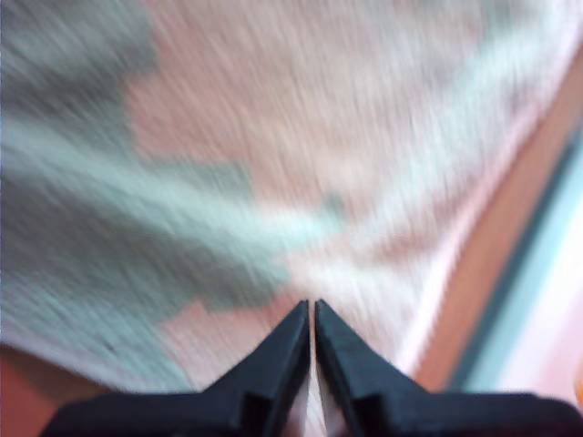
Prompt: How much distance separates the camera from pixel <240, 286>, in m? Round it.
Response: 0.20 m.

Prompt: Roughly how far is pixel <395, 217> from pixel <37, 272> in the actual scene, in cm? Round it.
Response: 16 cm.

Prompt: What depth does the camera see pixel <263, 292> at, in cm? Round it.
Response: 20 cm.

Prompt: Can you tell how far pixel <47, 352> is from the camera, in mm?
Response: 174 mm.

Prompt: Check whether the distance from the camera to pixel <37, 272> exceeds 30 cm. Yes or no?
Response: No.

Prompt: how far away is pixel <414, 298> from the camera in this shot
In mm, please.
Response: 224 mm.

